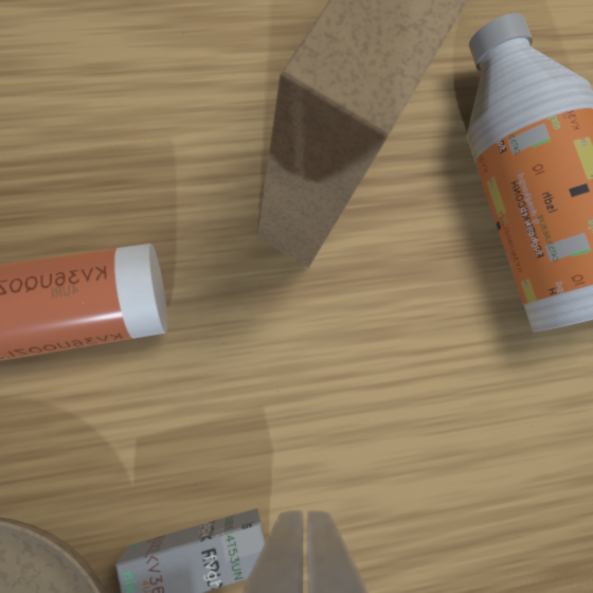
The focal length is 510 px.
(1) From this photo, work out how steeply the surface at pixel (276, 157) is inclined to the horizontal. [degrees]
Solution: Approximately 90°.
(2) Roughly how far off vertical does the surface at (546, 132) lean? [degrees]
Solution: Approximately 63°.
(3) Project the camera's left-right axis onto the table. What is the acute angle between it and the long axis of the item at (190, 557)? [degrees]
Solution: Approximately 14°.
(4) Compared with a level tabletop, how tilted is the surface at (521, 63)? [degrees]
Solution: Approximately 36°.
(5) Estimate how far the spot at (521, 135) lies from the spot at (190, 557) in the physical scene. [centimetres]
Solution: Approximately 24.6 centimetres.
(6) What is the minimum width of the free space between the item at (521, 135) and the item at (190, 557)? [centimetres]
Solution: Approximately 16.4 centimetres.
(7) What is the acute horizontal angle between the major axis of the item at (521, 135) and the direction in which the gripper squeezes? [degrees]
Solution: Approximately 74°.
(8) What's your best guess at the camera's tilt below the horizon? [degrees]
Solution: Approximately 78°.
